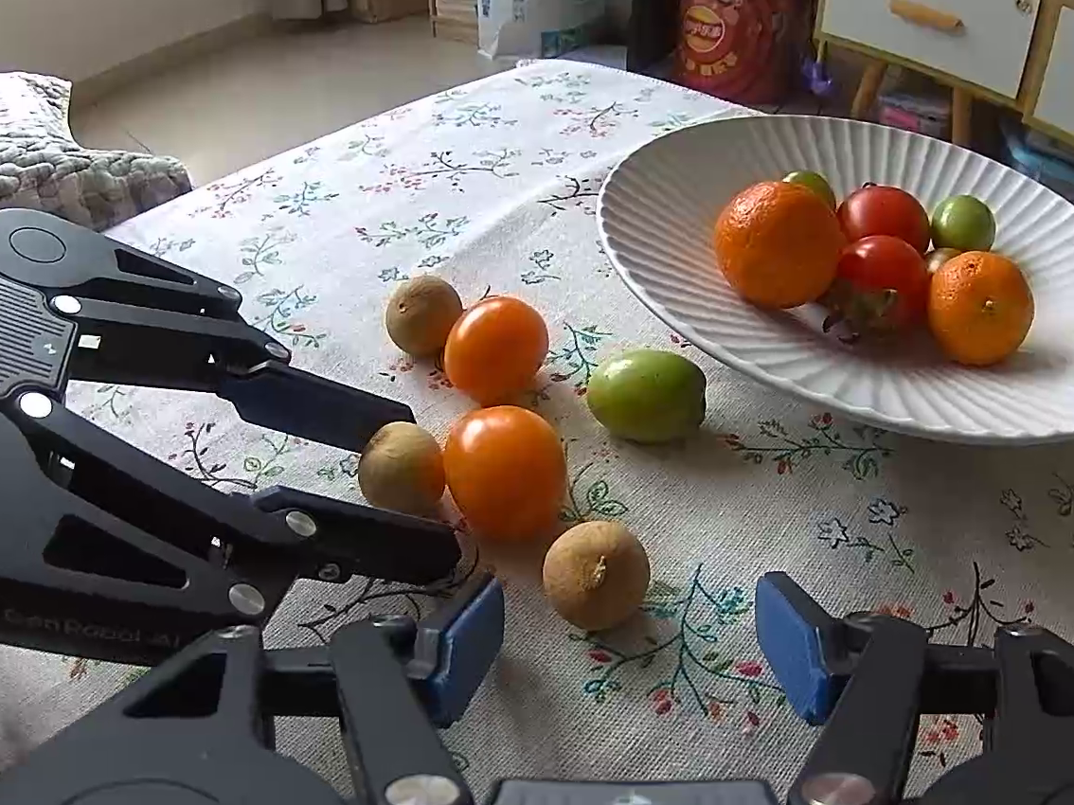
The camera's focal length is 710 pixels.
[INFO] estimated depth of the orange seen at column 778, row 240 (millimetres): 203
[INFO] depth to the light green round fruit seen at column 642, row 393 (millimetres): 194
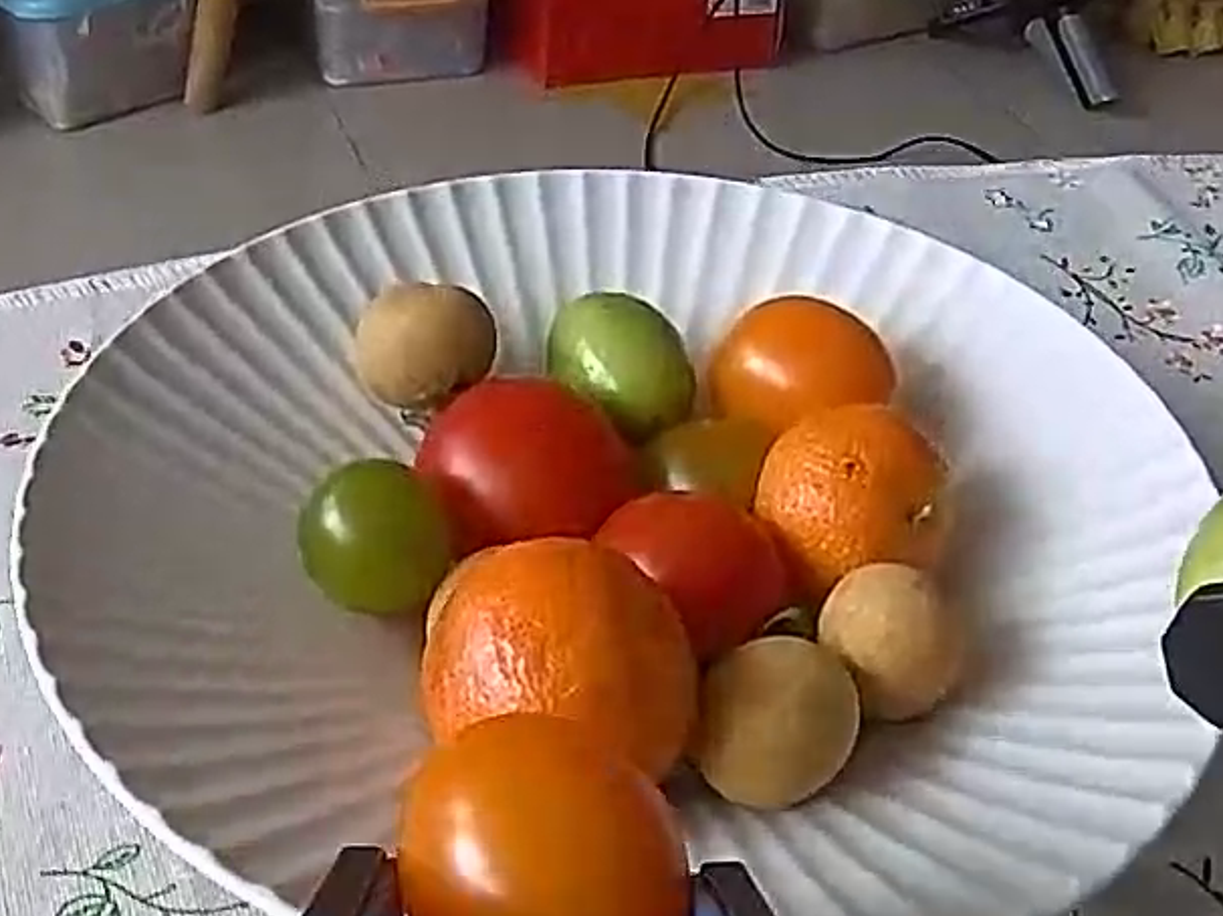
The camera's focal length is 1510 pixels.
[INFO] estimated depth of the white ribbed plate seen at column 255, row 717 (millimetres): 225
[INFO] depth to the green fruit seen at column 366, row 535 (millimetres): 247
